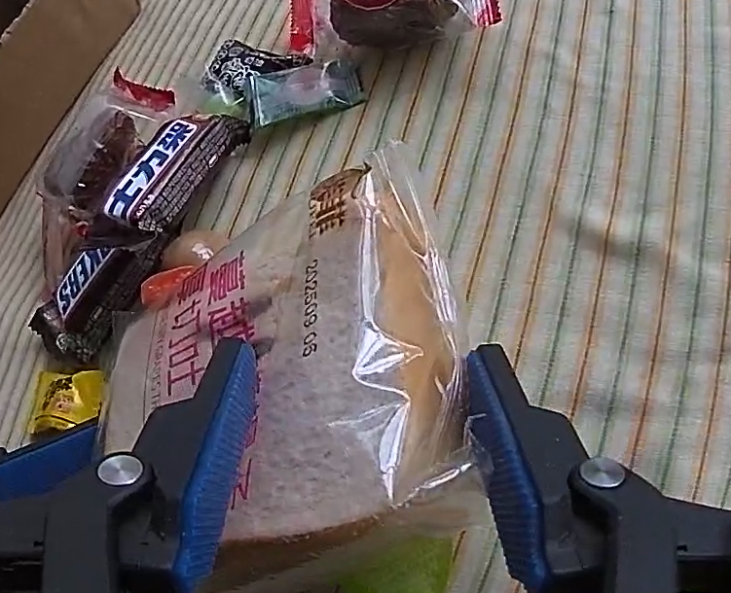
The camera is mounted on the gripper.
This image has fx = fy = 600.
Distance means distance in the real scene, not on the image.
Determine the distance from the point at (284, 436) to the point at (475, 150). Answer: 117 millimetres
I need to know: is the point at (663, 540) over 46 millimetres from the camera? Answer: Yes
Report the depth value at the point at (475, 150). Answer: 189 millimetres
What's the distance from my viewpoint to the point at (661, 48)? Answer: 173 millimetres
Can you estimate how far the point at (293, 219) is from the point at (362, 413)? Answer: 56 millimetres
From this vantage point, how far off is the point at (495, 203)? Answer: 180 millimetres
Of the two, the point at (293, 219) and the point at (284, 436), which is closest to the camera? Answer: The point at (284, 436)
